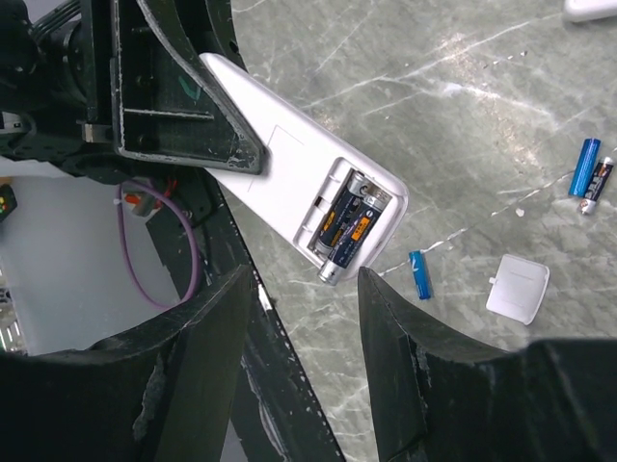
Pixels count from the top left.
- Would you need to add to the small blue battery located at x=583, y=172's x-coordinate to reach the centre's x? Format: JSON
- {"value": "no"}
- Would turning the camera to the right make the small blue battery located at x=583, y=172 drift toward the edge of the frame? Format: JSON
- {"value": "no"}
